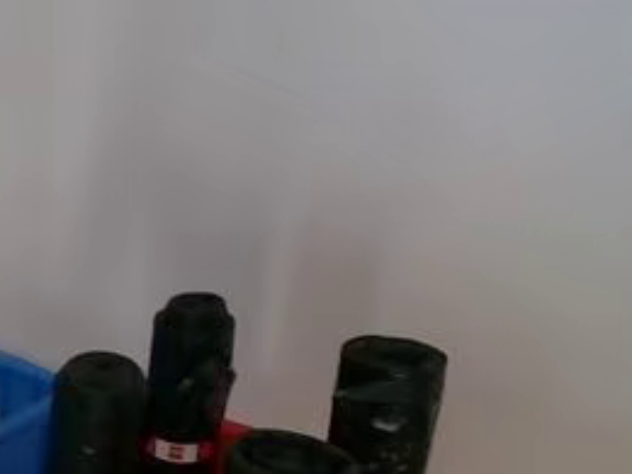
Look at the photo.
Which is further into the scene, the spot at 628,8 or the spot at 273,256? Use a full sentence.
Seen from the camera, of the spot at 628,8 and the spot at 273,256 the further one is the spot at 273,256.
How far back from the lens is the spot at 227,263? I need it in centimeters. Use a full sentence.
Measured from the camera, the spot at 227,263 is 61.9 cm away.
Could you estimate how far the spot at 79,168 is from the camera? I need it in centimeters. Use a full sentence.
The spot at 79,168 appears at a camera distance of 64.7 cm.
